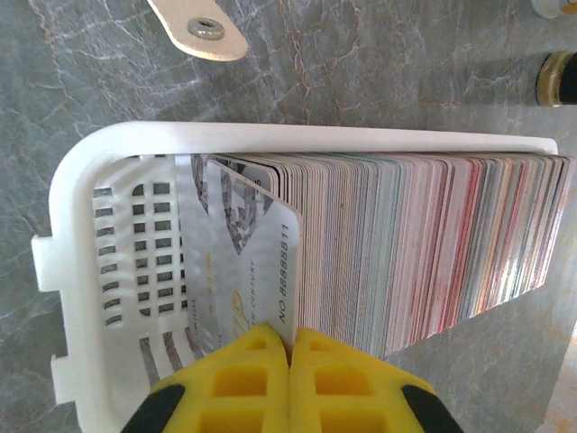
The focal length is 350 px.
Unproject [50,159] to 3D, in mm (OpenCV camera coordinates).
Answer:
(-79, -18, 114)

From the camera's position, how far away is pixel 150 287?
14.4 centimetres

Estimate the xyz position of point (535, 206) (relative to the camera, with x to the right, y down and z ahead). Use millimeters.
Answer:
(133, -4, 190)

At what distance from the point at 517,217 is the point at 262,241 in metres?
0.157

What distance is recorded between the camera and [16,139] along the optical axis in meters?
0.108

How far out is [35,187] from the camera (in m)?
0.114

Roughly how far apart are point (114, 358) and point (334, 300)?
0.298 ft

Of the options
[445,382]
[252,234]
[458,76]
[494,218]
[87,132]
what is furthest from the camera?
[445,382]

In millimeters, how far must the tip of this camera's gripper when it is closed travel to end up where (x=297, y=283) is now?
25

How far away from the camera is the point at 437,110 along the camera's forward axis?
0.210 m

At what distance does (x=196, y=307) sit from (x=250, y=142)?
7.5 cm

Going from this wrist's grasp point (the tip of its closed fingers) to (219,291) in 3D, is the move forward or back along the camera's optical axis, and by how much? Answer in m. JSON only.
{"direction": "forward", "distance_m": 0.025}

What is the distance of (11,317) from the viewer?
12.1 cm

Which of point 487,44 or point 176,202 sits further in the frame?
point 487,44

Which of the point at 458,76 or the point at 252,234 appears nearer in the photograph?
the point at 252,234

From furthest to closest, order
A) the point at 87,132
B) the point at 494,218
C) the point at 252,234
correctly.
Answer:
1. the point at 494,218
2. the point at 87,132
3. the point at 252,234

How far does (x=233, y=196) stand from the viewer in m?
0.099

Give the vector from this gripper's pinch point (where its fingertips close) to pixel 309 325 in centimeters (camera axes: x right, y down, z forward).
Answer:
(0.6, 0.2, 2.5)

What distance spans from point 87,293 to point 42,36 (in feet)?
0.256

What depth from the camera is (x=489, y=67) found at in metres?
0.226

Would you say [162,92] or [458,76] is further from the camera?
[458,76]

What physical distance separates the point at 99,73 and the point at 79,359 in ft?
0.290

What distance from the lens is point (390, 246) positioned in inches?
5.15

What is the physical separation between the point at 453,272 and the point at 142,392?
139mm

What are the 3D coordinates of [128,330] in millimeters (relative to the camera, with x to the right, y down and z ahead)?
(-67, 48, 144)

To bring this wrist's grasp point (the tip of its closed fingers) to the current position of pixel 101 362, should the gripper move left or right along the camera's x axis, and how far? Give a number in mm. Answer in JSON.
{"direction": "left", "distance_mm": 56}

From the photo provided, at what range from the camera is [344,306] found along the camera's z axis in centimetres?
12.6
